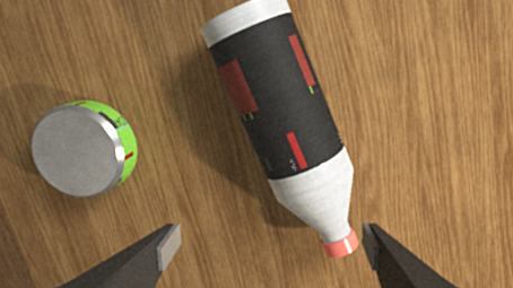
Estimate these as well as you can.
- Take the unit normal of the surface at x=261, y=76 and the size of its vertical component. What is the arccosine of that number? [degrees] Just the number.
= 1
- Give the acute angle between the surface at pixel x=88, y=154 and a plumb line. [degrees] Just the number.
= 90
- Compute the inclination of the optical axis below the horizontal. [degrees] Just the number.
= 73
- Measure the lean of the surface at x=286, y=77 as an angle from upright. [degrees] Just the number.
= 62
